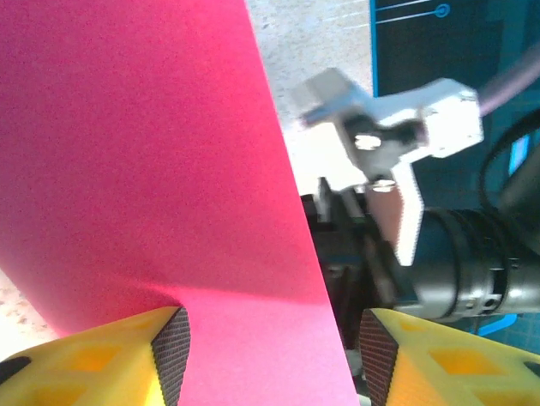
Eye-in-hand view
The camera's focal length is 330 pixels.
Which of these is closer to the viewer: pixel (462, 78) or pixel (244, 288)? Pixel (244, 288).
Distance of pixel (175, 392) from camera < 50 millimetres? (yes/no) No.
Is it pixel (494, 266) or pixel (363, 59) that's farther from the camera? Pixel (363, 59).
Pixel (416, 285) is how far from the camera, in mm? 154 millimetres.
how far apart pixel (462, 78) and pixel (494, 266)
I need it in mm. 470 millimetres.
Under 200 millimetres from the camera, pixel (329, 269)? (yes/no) Yes.
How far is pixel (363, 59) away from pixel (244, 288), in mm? 450 millimetres.
